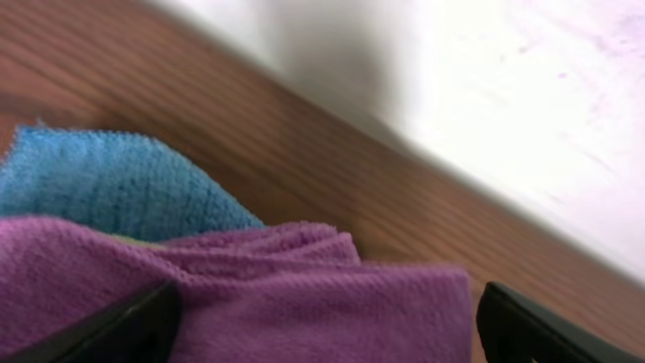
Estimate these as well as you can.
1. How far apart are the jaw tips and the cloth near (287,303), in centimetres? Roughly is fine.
1 cm
